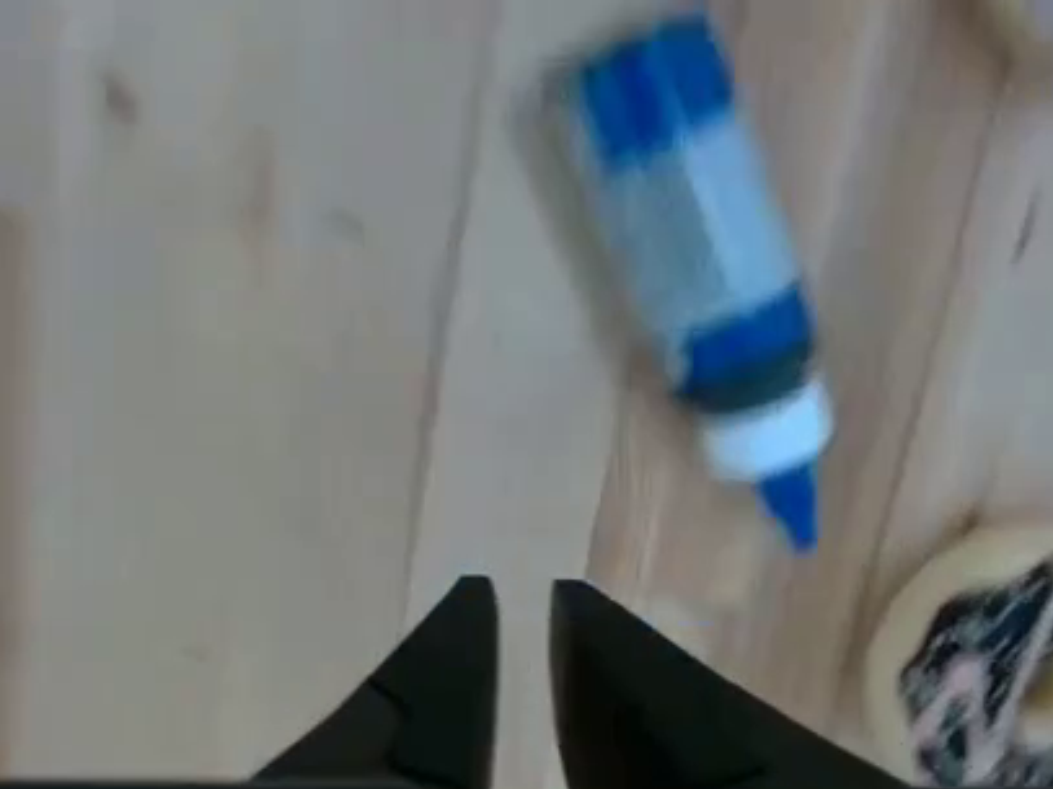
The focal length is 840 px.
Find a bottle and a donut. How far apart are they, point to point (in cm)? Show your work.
Bottle: pixel (666, 153), depth ~ 16.2 cm
Donut: pixel (1041, 660), depth ~ 20.0 cm
Offset across the image ~ 14.7 cm
Depth offset = 20.0 - 16.2 = 3.8 cm
Total distance = sqrt(offset across the image**2 + depth offset**2) = sqrt(14.7**2 + 3.8**2) = 15.2 cm
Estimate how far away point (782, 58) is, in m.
0.190
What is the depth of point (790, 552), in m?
0.217
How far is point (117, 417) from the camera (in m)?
0.193
